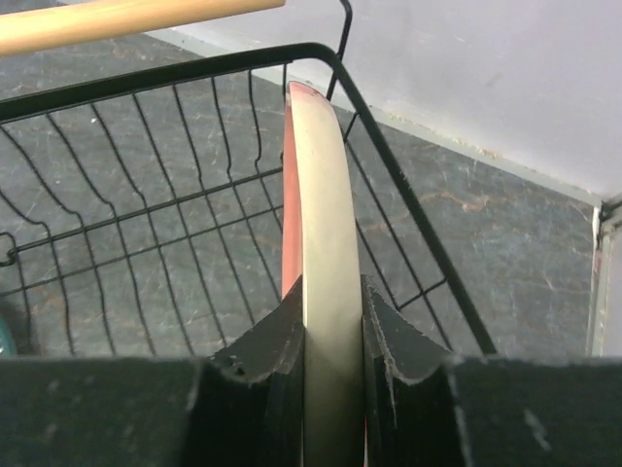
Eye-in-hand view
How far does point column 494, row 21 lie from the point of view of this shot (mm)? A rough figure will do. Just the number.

350

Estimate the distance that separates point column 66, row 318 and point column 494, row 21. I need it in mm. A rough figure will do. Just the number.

442

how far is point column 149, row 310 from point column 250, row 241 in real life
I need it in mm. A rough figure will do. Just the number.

106

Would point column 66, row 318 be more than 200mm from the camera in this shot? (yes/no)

yes

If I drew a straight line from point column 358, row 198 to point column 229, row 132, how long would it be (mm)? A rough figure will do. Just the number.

152

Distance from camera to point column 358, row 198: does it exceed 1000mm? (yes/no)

no

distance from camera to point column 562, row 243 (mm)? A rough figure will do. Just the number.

432

